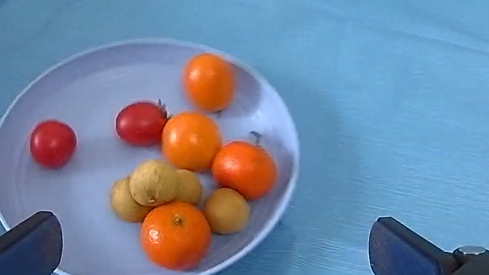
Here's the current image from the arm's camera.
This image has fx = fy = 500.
Query: Would someone who claims the plate @ (83, 91) lies right of the image centre be mistaken?
Result: Yes
Query: Relative to the blue cloth @ (454, 105), is the camera's pointing error a rightward one?
Result: No
Query: If something struck the plate @ (83, 91) on its left as seen in the photo, would the plate @ (83, 91) move toward the edge or the middle of the frame?
Result: The middle
